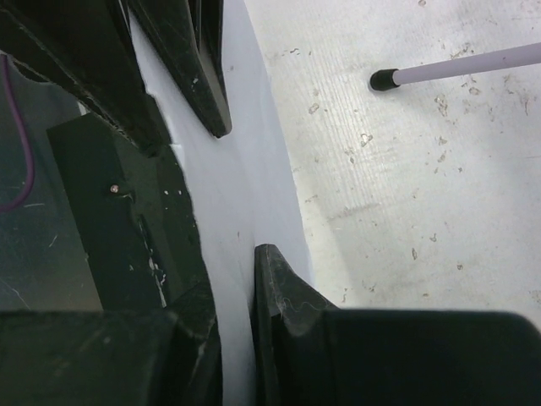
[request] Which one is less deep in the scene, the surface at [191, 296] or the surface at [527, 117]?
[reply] The surface at [191, 296]
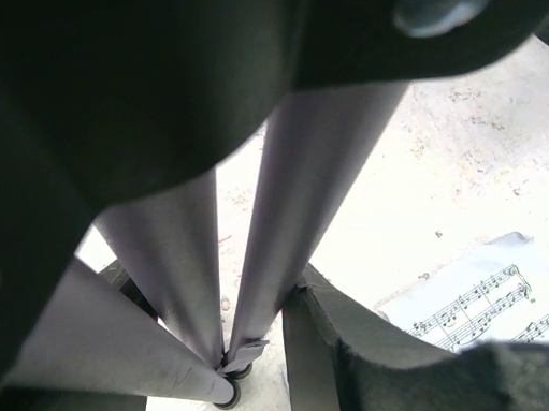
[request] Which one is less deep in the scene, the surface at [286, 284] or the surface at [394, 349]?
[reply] The surface at [394, 349]
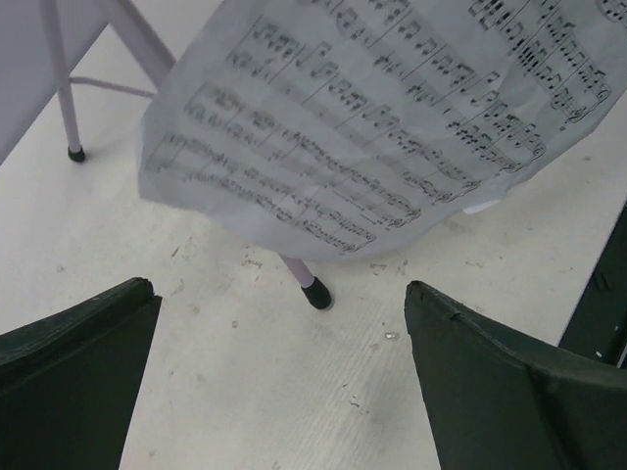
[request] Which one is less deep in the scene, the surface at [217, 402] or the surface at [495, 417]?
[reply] The surface at [495, 417]
